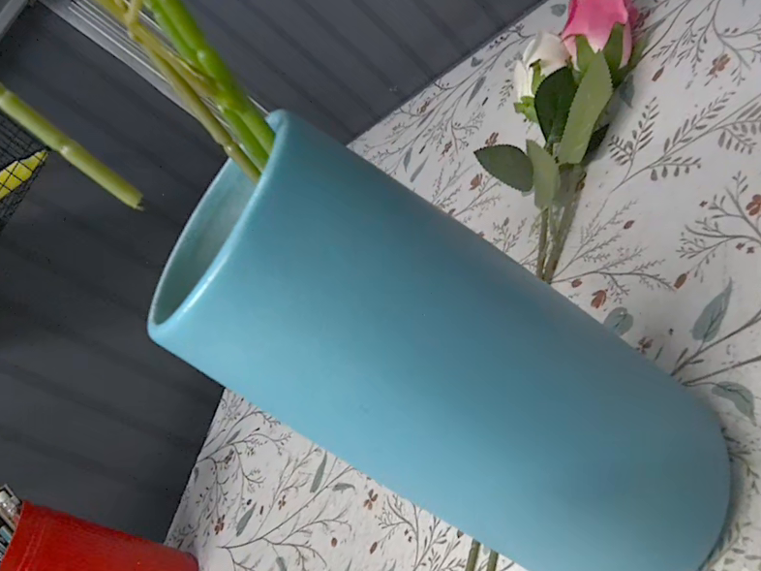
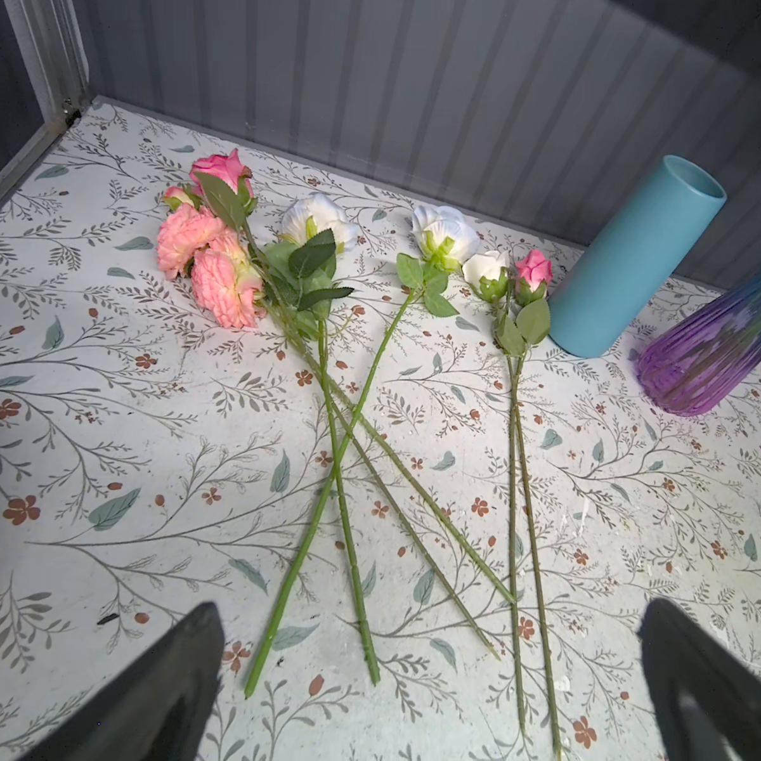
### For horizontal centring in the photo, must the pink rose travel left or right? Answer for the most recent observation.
right

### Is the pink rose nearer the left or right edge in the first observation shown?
right

